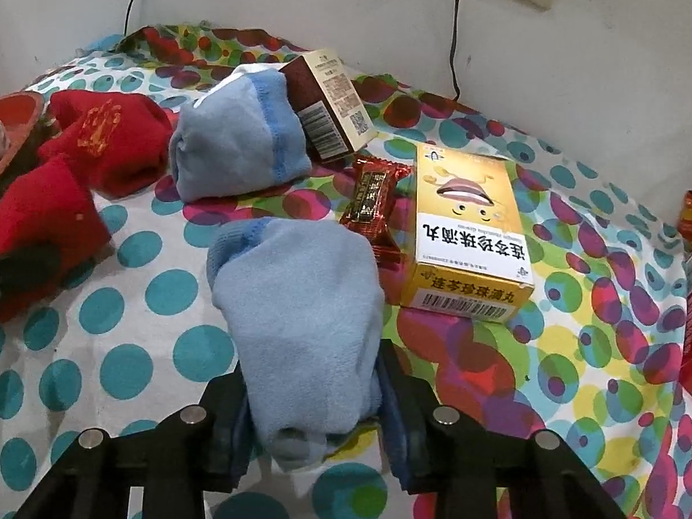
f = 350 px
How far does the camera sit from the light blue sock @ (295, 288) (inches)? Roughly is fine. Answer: The distance from the camera to the light blue sock @ (295, 288) is 4 in.
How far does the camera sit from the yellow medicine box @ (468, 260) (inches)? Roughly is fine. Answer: The distance from the camera to the yellow medicine box @ (468, 260) is 5 in.
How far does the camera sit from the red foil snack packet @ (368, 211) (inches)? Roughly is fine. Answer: The distance from the camera to the red foil snack packet @ (368, 211) is 6 in.
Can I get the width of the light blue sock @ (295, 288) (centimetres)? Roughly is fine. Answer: The true width of the light blue sock @ (295, 288) is 5 cm.
